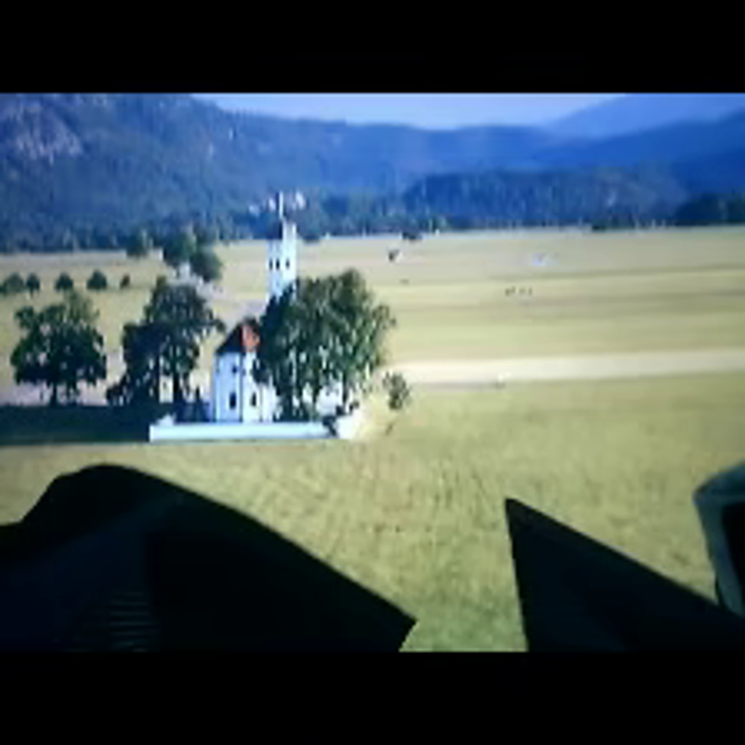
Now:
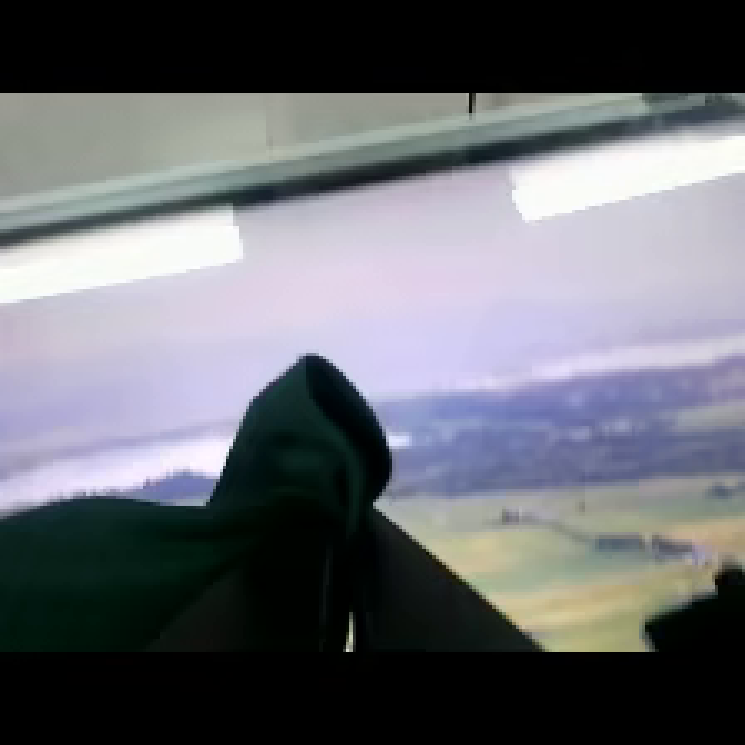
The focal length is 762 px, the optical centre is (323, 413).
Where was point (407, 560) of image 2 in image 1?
on the gripper
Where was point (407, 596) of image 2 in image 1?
on the gripper
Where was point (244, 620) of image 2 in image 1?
on the gripper
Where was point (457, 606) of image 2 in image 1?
on the gripper
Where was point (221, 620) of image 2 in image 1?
on the gripper
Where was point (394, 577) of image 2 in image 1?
on the gripper
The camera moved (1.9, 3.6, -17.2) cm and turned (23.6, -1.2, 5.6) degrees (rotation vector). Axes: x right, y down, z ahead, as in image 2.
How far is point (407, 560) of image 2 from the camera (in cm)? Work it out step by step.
Same point in image 1: it moves with the camera, so can't triangulate
Depth by eye ≈ 12.8 cm
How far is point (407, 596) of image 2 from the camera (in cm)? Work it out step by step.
Same point in image 1: it moves with the camera, so can't triangulate
Depth by eye ≈ 11.2 cm
